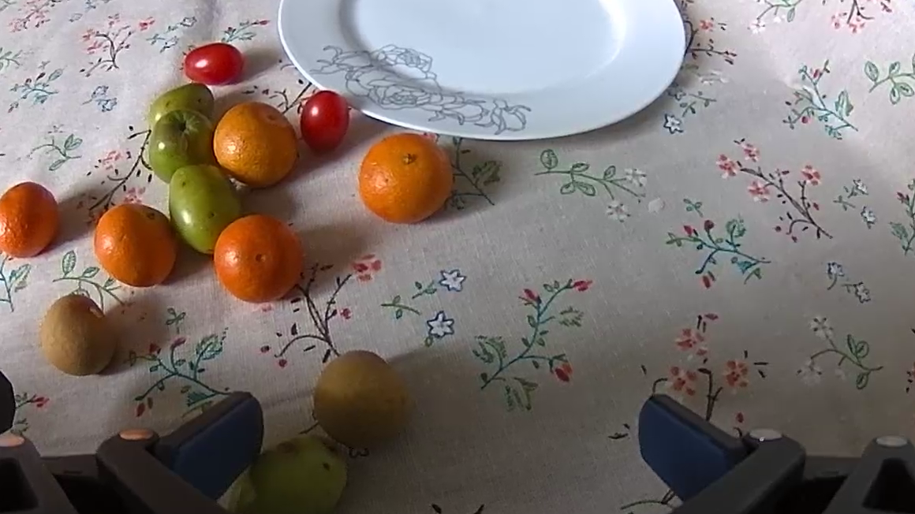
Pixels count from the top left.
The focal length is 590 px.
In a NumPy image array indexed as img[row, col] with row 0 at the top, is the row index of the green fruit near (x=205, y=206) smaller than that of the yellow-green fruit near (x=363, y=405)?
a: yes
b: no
a: yes
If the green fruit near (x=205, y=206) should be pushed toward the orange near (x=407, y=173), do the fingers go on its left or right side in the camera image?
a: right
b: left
b: left
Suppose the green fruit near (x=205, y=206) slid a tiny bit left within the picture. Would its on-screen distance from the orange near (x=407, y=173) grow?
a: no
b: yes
b: yes
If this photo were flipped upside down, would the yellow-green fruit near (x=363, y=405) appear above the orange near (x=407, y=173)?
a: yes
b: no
a: yes
